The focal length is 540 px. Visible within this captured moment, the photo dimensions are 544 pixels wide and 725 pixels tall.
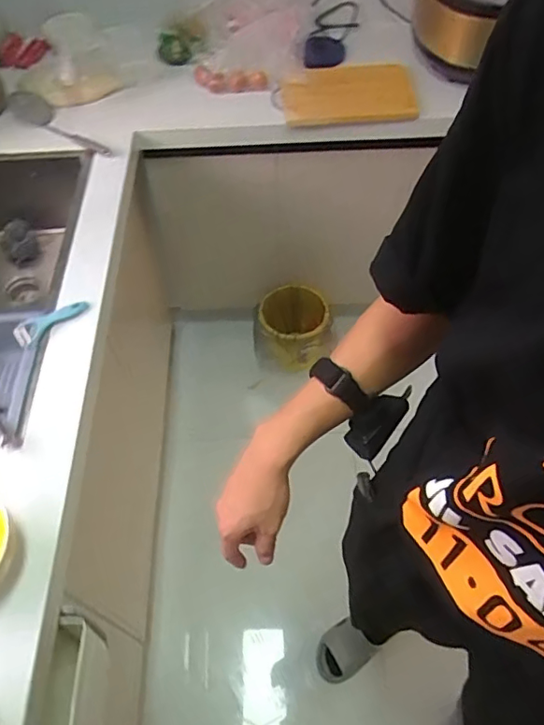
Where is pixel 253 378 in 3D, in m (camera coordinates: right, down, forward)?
(-0.072, 0.065, 2.134)

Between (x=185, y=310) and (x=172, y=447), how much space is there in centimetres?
53.3

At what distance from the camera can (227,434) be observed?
214.0 centimetres

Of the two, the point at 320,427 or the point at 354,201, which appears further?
the point at 354,201

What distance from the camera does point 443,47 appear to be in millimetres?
1261

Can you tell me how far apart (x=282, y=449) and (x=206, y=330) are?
5.121ft

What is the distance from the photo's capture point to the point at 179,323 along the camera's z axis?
1970 millimetres

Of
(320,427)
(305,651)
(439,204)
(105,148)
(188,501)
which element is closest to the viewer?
(439,204)

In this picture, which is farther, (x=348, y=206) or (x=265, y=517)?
(x=348, y=206)

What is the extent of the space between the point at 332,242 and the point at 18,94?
3.034 ft

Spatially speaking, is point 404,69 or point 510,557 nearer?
point 510,557

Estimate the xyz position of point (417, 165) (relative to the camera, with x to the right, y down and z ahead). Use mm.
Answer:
(415, -562, 1539)

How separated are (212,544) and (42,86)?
175.7 centimetres

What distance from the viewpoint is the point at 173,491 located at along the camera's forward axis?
6.866 ft

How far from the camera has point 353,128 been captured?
50.56 inches

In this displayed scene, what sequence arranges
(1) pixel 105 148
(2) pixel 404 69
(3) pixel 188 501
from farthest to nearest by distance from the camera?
(3) pixel 188 501
(2) pixel 404 69
(1) pixel 105 148

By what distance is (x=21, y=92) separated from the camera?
50.24 inches

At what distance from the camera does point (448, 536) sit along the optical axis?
424mm

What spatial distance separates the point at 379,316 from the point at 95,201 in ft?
2.51

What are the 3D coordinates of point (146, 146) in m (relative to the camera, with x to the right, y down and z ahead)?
(-0.295, -0.508, 1.265)

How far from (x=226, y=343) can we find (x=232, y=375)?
129 millimetres

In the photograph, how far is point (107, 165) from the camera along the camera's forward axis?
1.16 meters

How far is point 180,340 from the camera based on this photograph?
1989 mm
